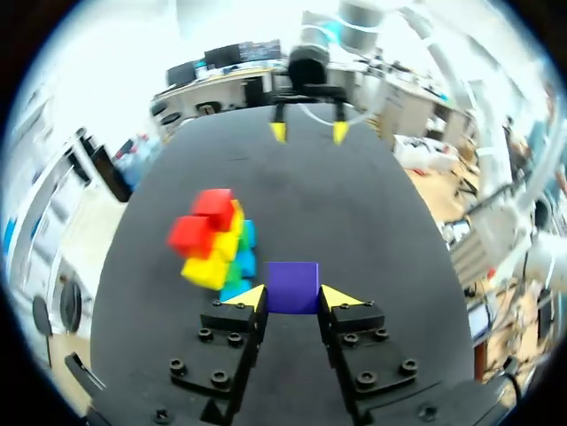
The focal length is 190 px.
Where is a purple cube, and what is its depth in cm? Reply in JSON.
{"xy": [292, 286], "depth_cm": 10.2}
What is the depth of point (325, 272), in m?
0.241
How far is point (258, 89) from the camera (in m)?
1.937
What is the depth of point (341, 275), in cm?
23.7
